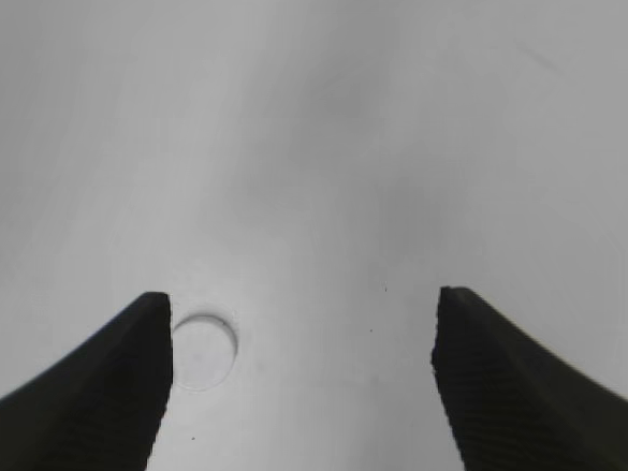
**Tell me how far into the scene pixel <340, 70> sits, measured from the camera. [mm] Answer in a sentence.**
Pixel <340, 70> is at a depth of 290 millimeters.

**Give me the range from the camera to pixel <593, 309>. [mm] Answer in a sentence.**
Seen from the camera, pixel <593, 309> lies at a depth of 306 millimeters.

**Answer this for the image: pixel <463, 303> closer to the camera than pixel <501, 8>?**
yes

